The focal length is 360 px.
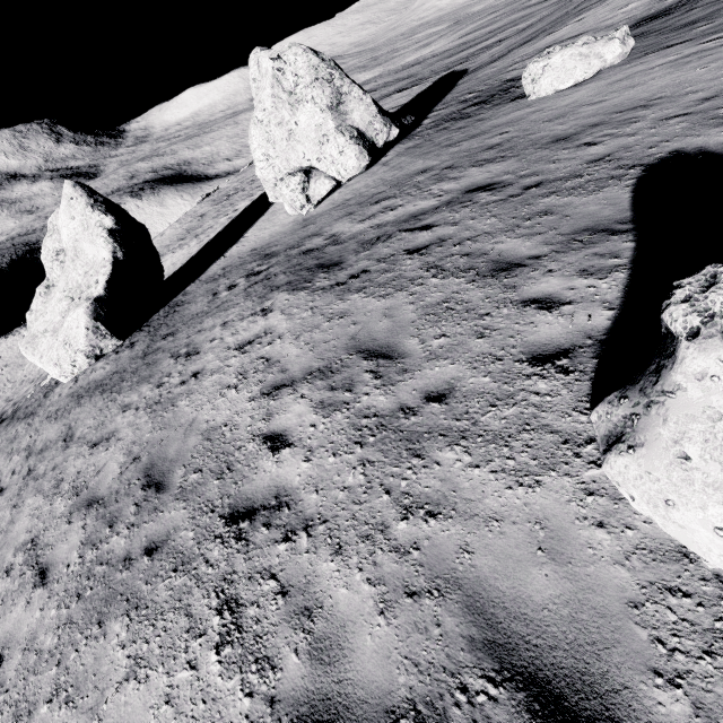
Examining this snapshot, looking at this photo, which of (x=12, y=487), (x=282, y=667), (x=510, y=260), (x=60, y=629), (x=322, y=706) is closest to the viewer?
(x=322, y=706)

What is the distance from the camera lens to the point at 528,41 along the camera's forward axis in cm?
2658

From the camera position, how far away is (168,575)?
422 cm

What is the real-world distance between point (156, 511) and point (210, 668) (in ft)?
8.50

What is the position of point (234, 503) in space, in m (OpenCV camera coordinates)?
(-1.62, 1.81, 4.61)

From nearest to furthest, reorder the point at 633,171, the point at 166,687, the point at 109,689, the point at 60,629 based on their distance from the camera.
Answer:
the point at 166,687, the point at 109,689, the point at 60,629, the point at 633,171

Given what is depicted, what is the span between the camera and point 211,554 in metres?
4.16

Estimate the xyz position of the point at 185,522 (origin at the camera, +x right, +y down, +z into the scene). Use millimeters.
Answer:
(-2310, 2117, 4754)

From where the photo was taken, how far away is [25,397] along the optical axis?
21.3 m

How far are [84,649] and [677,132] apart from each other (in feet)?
40.1

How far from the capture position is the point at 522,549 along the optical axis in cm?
294

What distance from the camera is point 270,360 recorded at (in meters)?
6.68

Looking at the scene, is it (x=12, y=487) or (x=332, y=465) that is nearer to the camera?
(x=332, y=465)

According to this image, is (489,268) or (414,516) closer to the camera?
(414,516)

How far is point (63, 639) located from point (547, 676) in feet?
17.0

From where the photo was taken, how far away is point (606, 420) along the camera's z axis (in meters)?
3.20

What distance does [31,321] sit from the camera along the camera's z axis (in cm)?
1569

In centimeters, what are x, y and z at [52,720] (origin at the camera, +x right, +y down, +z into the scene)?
(-305, 355, 357)

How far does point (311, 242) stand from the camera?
38.6ft

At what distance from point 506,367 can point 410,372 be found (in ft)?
4.01

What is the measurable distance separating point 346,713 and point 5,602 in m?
6.02

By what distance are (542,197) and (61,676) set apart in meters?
9.99

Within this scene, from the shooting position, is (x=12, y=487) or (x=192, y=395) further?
(x=12, y=487)
